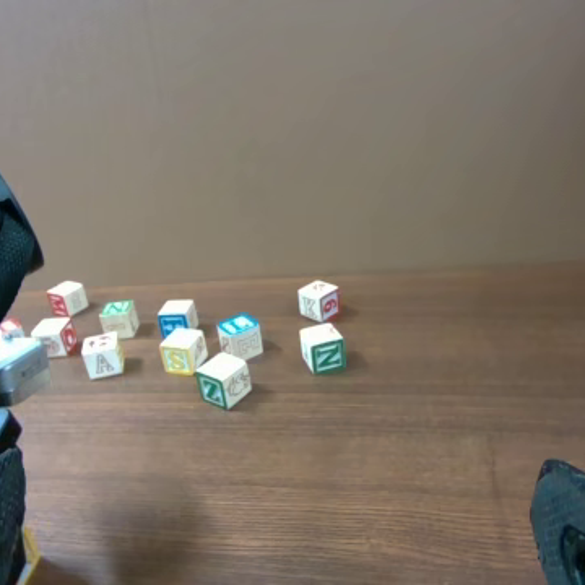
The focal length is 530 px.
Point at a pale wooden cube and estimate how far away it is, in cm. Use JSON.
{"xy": [184, 351], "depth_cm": 46.3}
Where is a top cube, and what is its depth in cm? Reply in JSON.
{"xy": [319, 294], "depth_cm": 52.2}
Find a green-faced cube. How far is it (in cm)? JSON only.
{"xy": [119, 319], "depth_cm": 54.0}
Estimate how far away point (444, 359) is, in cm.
44.8
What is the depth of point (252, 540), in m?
0.31
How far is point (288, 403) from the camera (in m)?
0.42
